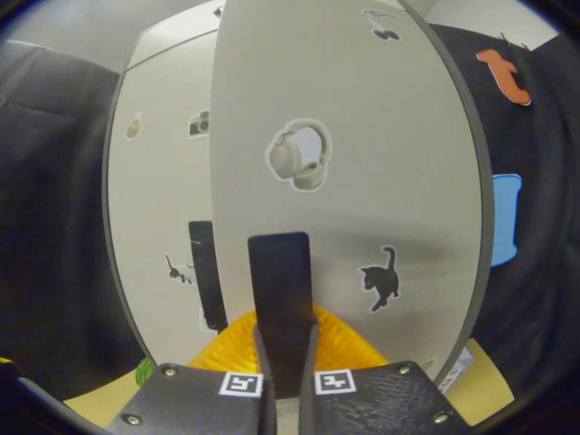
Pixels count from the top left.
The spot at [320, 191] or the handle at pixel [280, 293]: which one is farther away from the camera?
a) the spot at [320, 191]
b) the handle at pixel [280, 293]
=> a
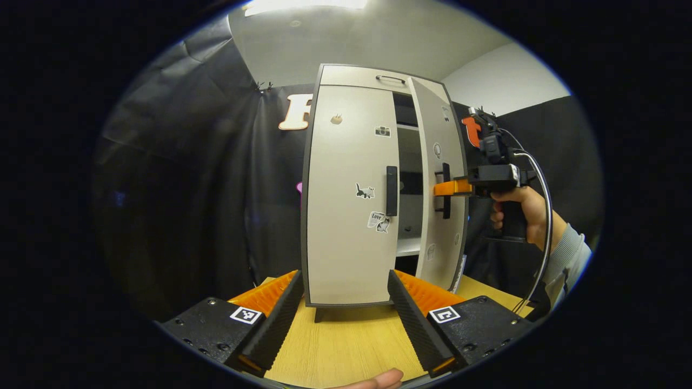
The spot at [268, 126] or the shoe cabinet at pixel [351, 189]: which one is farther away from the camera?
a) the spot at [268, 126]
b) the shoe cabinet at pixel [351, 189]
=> a
